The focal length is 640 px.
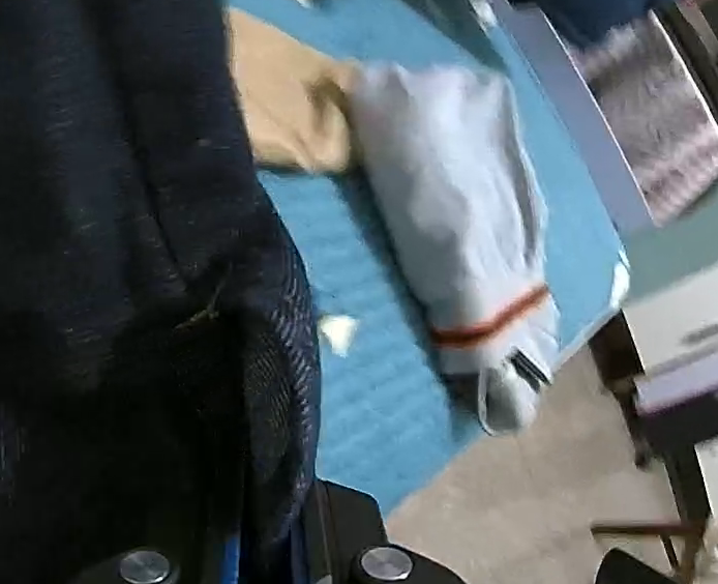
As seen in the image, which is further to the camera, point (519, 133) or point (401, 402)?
point (519, 133)

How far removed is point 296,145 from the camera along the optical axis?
1.406 ft

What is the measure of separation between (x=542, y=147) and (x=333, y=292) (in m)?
0.617

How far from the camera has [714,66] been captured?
183.4cm

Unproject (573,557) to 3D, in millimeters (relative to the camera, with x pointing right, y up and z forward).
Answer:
(595, -699, 1537)

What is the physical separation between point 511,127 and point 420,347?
0.810ft

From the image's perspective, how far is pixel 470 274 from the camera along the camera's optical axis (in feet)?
1.541

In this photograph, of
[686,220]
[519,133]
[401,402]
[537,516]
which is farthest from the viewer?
[537,516]

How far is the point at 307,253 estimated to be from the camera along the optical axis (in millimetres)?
431

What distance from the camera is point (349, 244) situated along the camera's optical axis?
46.7cm

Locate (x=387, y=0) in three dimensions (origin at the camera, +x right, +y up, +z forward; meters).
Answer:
(0.045, 0.361, 0.737)

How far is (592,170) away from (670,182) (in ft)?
0.747

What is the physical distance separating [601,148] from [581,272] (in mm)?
323

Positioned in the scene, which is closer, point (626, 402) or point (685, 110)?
point (685, 110)

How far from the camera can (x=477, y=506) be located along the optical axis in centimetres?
132.9

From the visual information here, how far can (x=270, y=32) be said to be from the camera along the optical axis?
0.485m

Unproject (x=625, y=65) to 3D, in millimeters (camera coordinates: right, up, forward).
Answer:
(488, 395, 1021)

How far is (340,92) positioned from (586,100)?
27.87 inches

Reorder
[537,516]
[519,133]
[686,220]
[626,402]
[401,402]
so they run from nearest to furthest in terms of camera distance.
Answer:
1. [401,402]
2. [519,133]
3. [686,220]
4. [537,516]
5. [626,402]

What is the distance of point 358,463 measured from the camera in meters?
0.390

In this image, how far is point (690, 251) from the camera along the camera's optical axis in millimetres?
963

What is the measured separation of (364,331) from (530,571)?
3.966 feet
